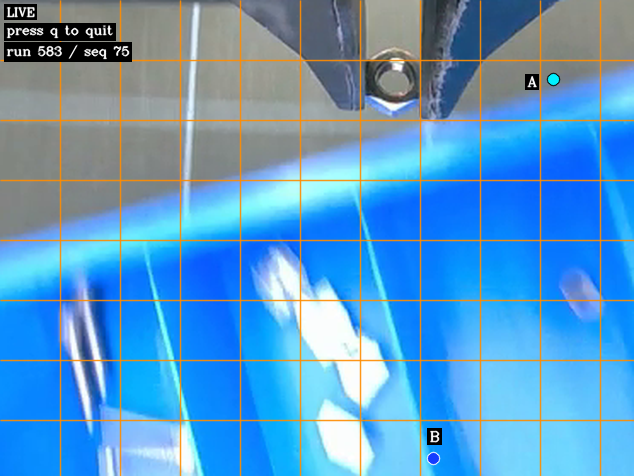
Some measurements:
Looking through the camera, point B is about 10.6 in away.
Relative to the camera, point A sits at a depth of 10.6 in.
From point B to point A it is 6.3 in.
